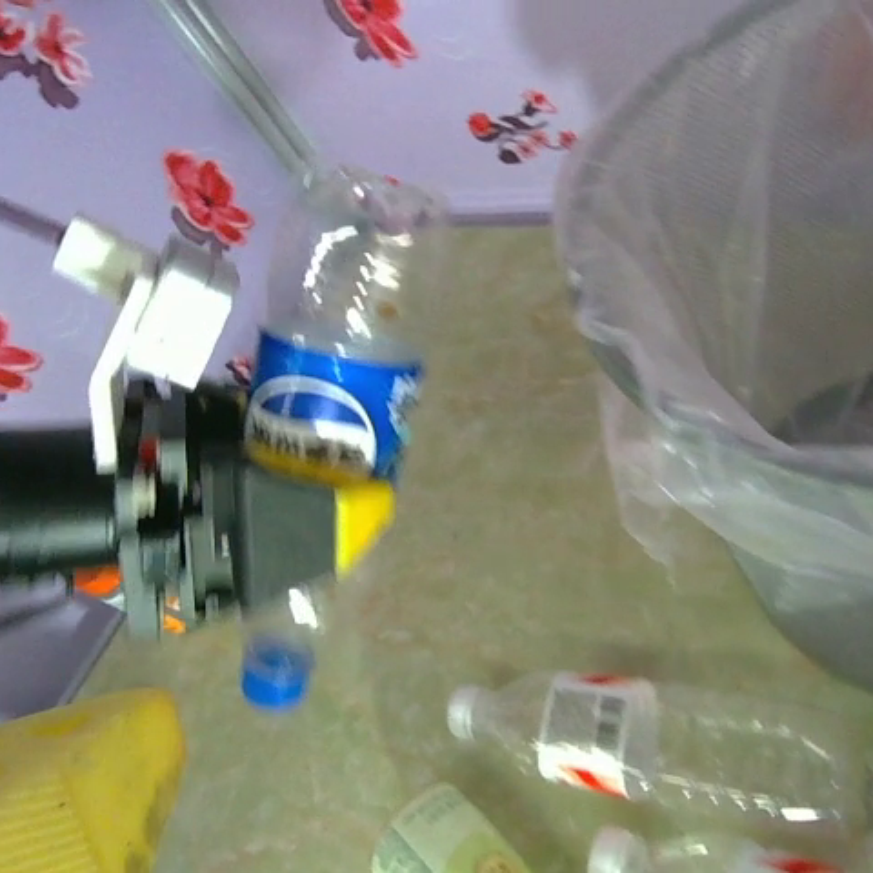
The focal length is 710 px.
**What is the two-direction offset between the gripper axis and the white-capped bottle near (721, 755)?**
0.114 meters to the right, then 0.262 meters down

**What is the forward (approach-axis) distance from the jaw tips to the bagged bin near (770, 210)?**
0.297 meters

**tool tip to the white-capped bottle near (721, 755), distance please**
0.361 meters

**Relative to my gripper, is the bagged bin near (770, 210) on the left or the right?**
right

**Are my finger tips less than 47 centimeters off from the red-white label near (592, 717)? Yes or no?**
yes

